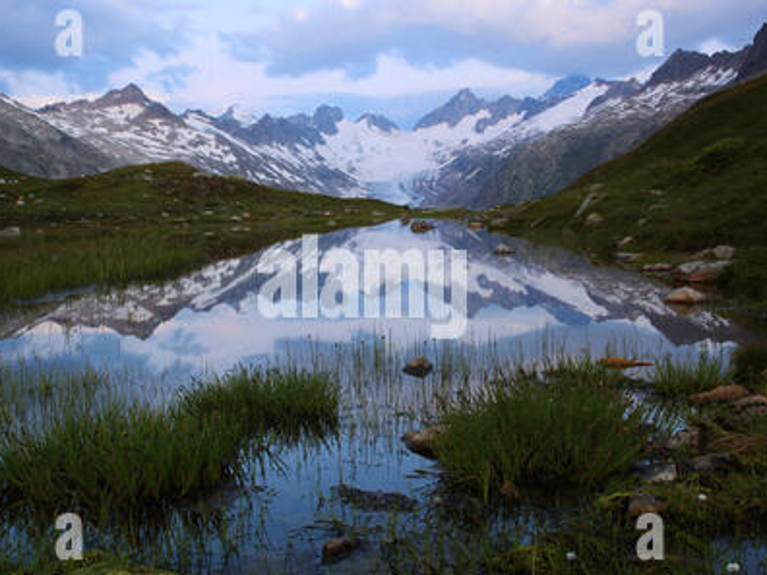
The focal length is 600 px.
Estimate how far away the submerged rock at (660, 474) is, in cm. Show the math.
Edge pixels: (645, 476), (677, 472)
Real span: about 34.0 cm
Apparent span = sqrt((677 - 645)^2 + (476 - 472)^2) = 32 px
Depth = focal length * real span / apparent span = 600 * 34.0 / 32 = 637.5 cm
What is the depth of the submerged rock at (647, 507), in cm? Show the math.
Edge pixels: (626, 509), (662, 502)
Real span: about 34.1 cm
Apparent span = sqrt((662 - 626)^2 + (509 - 502)^2) = 37 px
Depth = focal length * real span / apparent span = 600 * 34.1 / 37 = 553.0 cm
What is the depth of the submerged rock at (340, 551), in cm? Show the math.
Edge pixels: (321, 554), (360, 541)
Real span: about 36.9 cm
Apparent span = sqrt((360 - 321)^2 + (554 - 541)^2) = 41 px
Depth = focal length * real span / apparent span = 600 * 36.9 / 41 = 540.0 cm
